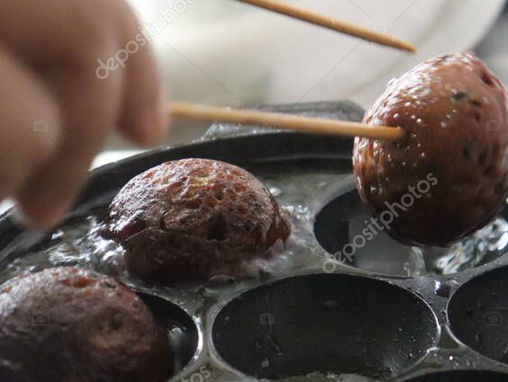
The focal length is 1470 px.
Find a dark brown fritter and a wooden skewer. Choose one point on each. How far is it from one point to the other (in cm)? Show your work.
Dark brown fritter: pixel (68, 340), depth ≈ 30.0 cm
Wooden skewer: pixel (284, 121), depth ≈ 27.8 cm
Gap in the image plane ≈ 6.1 cm
Depth gap = 30.0 − 27.8 = 2.2 cm
Straight-line distance = √(gap in the image plane² + depth gap²) = √(6.1² + 2.2²) = 6.5 cm
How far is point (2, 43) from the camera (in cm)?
24.4
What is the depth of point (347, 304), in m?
0.345
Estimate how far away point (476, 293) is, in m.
0.340
